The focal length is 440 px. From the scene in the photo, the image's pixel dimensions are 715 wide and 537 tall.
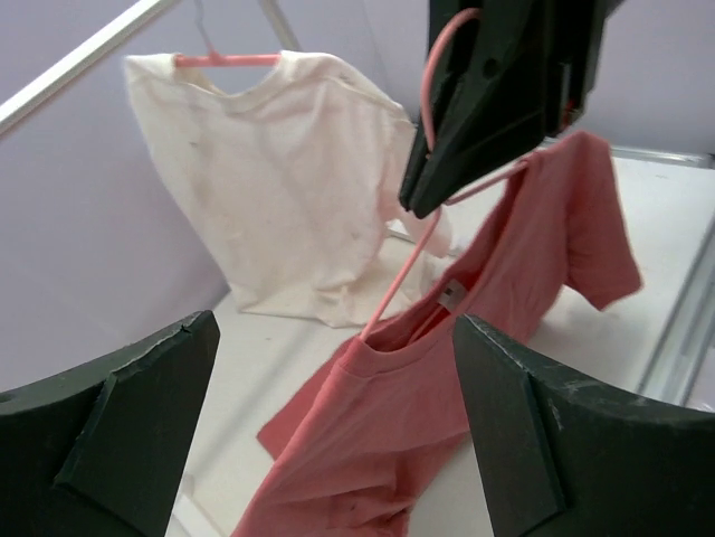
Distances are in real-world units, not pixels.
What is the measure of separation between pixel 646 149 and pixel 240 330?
806mm

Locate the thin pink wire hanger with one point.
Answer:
(409, 264)

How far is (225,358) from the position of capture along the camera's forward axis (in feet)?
2.615

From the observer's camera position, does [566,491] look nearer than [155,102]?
Yes

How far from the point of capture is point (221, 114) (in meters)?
0.558

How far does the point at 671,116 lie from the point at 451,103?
2.430 ft

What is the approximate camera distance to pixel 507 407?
3.91 inches

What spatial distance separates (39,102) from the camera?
39.6 cm

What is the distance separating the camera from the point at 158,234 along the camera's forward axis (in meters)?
0.778

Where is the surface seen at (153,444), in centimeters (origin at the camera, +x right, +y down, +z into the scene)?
(-4.7, 4.1, 10.5)

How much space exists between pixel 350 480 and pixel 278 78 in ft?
1.368

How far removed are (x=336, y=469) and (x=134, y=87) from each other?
21.78 inches

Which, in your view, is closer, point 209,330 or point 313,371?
point 209,330

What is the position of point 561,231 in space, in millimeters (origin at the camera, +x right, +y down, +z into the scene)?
(221, -43, 454)

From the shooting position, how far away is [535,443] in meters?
0.084

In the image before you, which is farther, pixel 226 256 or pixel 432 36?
pixel 226 256

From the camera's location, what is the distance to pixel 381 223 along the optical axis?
604 mm

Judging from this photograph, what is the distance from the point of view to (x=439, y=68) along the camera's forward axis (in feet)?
0.660
